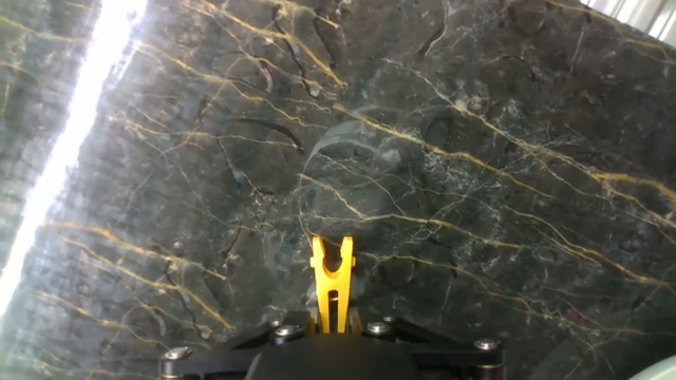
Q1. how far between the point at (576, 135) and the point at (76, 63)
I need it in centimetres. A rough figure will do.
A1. 26 centimetres

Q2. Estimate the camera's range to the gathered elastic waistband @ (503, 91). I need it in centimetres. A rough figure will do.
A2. Gathered elastic waistband not visible

